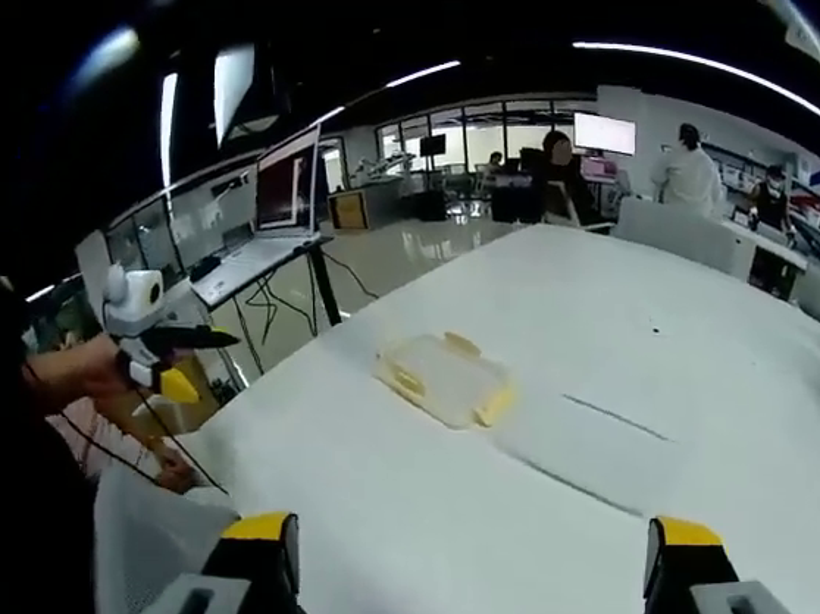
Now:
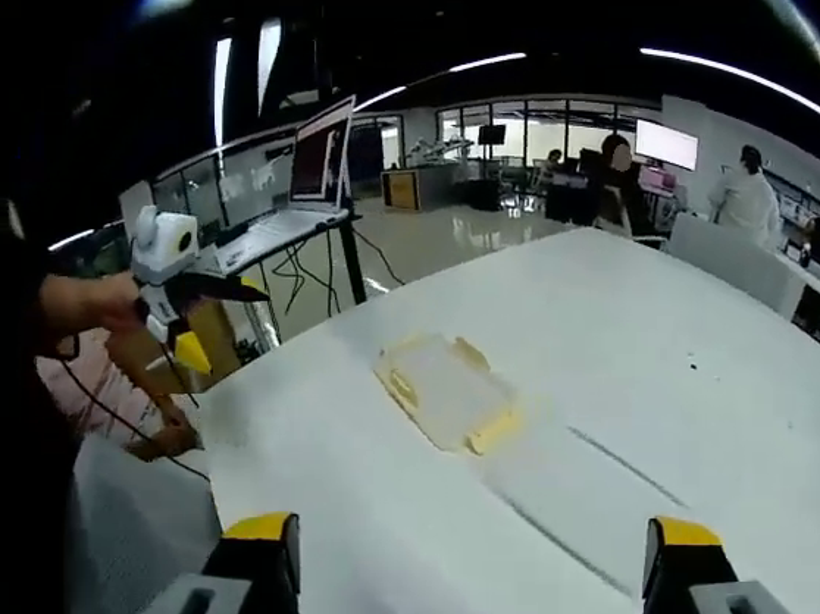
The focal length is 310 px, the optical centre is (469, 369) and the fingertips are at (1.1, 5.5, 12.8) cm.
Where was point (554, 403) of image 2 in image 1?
[542, 375]
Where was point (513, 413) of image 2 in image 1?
[508, 389]
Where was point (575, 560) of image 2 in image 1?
[588, 496]
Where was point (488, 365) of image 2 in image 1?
[479, 350]
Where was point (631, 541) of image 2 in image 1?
[633, 475]
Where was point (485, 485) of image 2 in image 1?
[500, 451]
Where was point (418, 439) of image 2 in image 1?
[428, 424]
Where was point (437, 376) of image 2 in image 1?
[435, 368]
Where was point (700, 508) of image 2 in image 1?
[688, 443]
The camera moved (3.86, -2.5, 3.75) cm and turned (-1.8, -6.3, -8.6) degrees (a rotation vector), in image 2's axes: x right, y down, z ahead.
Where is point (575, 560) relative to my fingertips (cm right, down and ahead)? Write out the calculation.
In image 1: (588, 496)
Lens distortion: too large to triangulate
Estimated depth ≈ 20.6 cm
Right of the camera ≈ 8.6 cm
Down from the camera ≈ 15.6 cm
Offset = (right, down, depth) − fingertips = (8.6, 15.6, 20.6) − (1.1, 5.5, 12.8) = (7.5, 10.1, 7.8) cm
If I closed now, would that point be between the fingertips? no
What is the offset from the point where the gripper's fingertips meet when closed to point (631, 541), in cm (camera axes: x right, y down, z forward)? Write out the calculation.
In image 1: (633, 475)
Lens distortion: too large to triangulate
Estimated depth ≈ 21.1 cm
Right of the camera ≈ 14.1 cm
Down from the camera ≈ 15.0 cm
Offset = (right, down, depth) − fingertips = (14.1, 15.0, 21.1) − (1.1, 5.5, 12.8) = (13.0, 9.5, 8.3) cm
If I closed now, would that point be between the fingertips? no
